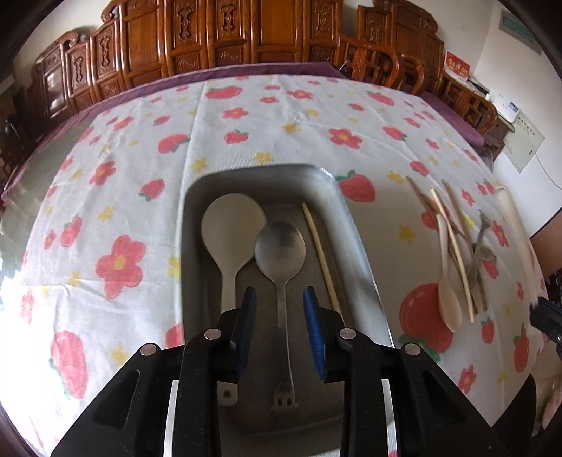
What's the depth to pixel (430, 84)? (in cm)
91.4cm

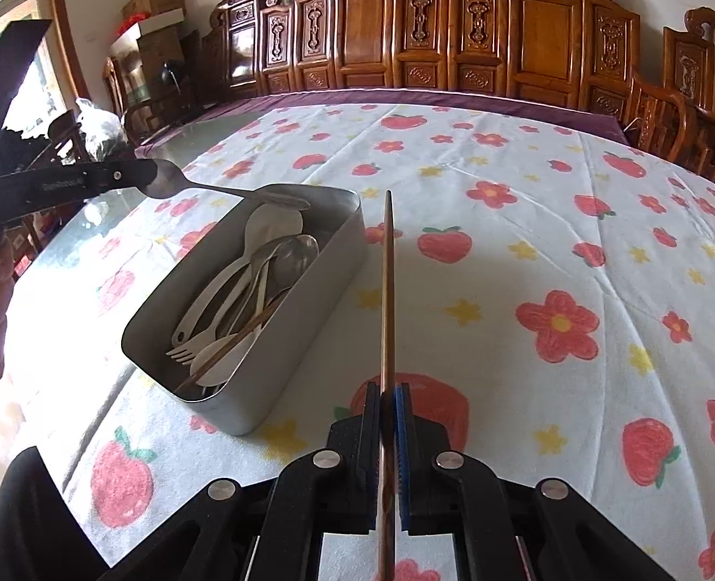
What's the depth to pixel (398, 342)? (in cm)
23.3cm

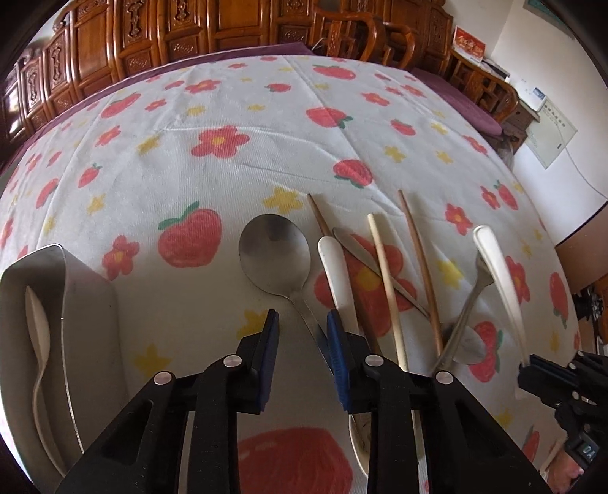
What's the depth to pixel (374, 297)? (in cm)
14.4cm

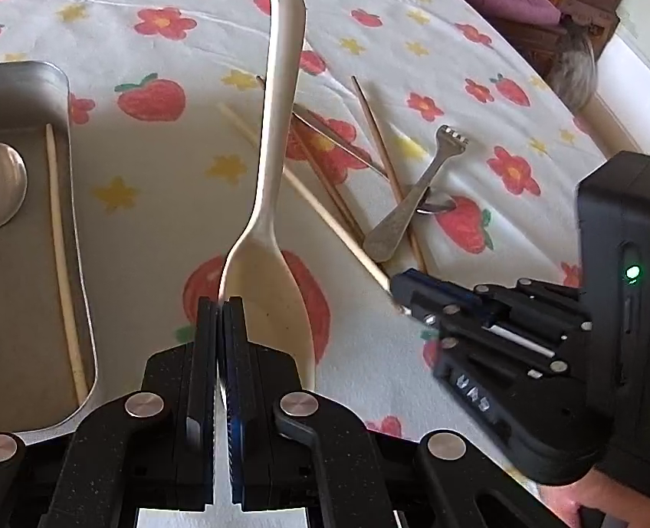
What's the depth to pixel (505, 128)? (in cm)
42.5cm

